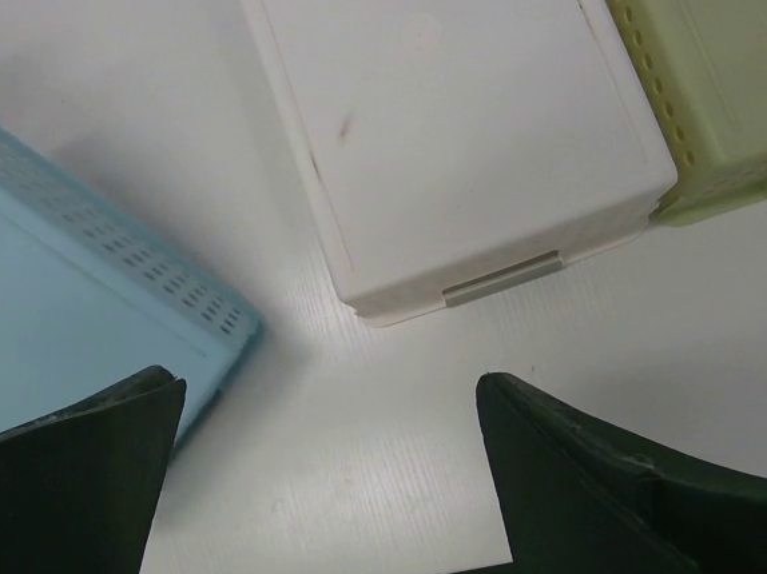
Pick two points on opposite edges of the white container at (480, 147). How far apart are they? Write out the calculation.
Actual size ≈ 18.8 cm
Edge pixels: (300, 168), (629, 62)
Apparent size = √((629 - 300)² + (168 - 62)²) = 346 px
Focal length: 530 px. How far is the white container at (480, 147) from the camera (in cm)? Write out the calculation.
Distance from the camera = focal length × actual size / apparent size = 530 × 18.8 / 346 = 28.8 cm
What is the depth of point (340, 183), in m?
0.311
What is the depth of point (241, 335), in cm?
35.5
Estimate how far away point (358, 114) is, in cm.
31.0
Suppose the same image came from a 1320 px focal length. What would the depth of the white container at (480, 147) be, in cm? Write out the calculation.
Distance from the camera = focal length × actual size / apparent size = 1320 × 18.8 / 346 = 71.7 cm
